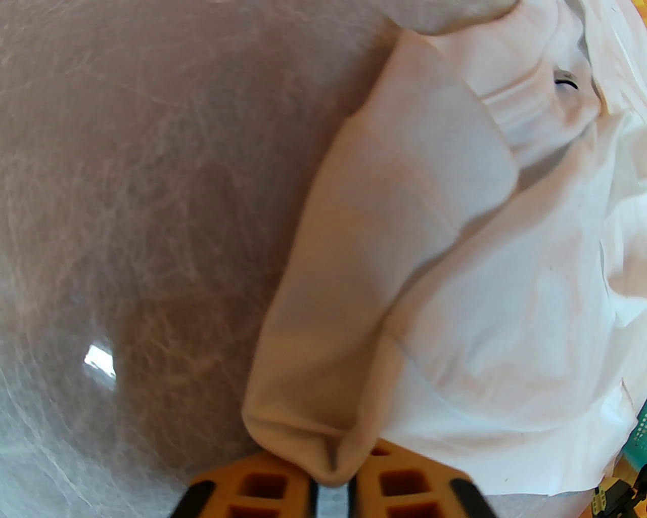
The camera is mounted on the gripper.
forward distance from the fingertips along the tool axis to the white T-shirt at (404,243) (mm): 13
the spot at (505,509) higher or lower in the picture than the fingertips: lower
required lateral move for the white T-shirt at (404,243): right
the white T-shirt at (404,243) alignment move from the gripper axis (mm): 25 right; 51 up
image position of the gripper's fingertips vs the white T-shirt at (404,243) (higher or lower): lower
